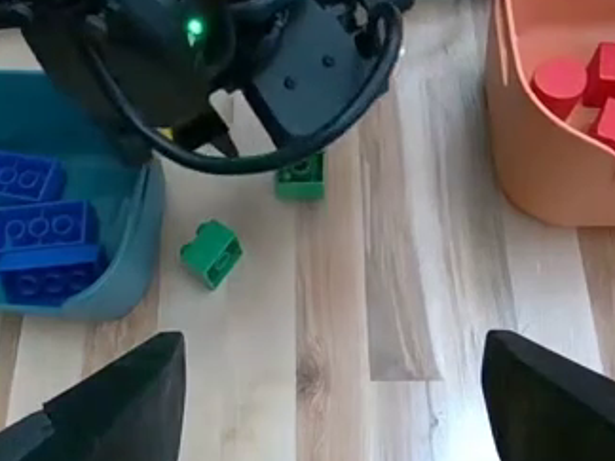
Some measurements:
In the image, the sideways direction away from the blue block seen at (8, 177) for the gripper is right.
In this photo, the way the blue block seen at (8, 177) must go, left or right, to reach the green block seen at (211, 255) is right.
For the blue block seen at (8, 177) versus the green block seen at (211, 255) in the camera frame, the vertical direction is up.
